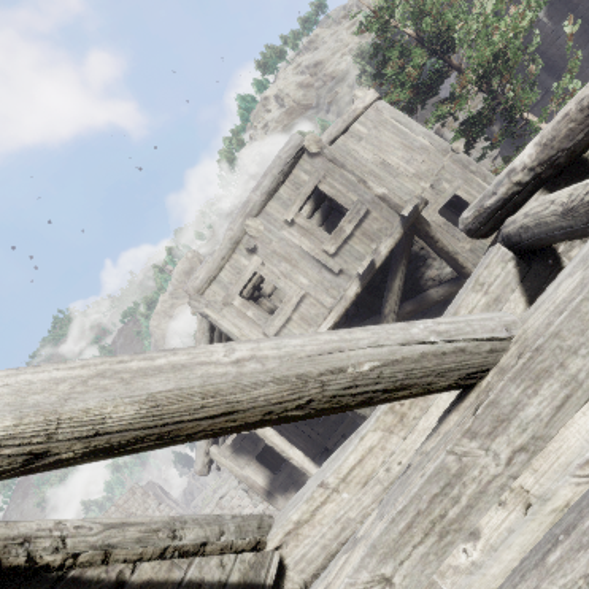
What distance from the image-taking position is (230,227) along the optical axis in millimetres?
11954

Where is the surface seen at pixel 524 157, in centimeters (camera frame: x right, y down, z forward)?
(233, -135, 505)

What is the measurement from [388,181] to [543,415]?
462 inches

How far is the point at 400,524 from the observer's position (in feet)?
8.72

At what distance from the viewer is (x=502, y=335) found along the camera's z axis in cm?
287

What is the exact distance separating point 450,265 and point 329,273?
325 centimetres

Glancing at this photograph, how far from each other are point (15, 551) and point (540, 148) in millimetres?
5376

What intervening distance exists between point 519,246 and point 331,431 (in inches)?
495

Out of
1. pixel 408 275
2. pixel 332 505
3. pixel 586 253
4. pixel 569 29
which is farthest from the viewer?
pixel 569 29

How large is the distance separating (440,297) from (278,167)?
5.12m

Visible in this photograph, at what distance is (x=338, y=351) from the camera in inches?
101

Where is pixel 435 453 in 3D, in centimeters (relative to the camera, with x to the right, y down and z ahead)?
(81, 90, 274)

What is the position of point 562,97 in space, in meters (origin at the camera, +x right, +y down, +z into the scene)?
(8.45, -6.09, 15.76)

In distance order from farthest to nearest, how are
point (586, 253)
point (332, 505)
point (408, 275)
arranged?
point (408, 275) > point (332, 505) > point (586, 253)

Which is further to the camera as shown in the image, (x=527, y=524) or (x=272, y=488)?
(x=272, y=488)

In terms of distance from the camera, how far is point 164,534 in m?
4.24

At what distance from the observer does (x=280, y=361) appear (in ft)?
8.06

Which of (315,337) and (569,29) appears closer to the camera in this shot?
(315,337)

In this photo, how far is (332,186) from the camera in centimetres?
1157

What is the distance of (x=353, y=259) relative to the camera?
37.8ft

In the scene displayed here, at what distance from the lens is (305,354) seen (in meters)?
2.51

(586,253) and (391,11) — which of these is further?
(391,11)

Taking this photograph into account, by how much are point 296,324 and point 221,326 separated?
1739mm
